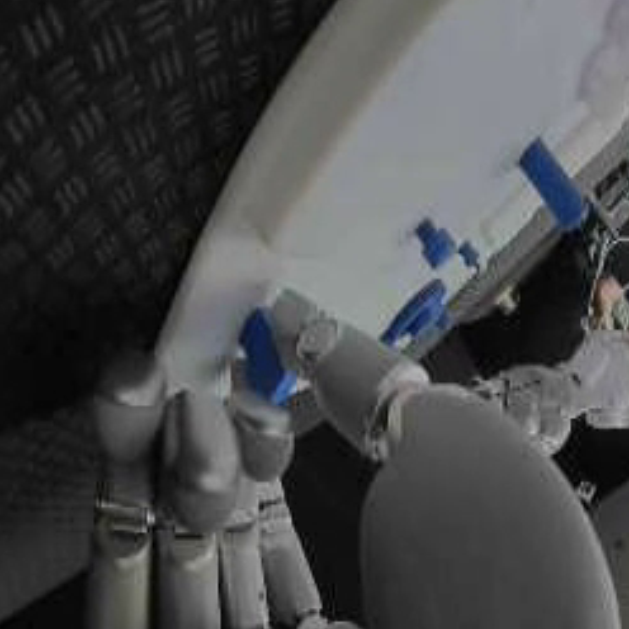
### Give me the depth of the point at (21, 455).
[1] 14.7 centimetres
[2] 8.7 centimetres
2

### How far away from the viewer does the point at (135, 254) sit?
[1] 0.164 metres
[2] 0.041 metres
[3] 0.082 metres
3

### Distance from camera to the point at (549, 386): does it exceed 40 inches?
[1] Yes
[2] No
2

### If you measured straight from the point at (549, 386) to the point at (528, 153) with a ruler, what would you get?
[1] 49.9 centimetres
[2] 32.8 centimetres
2

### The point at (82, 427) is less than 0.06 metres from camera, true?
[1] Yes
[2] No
2

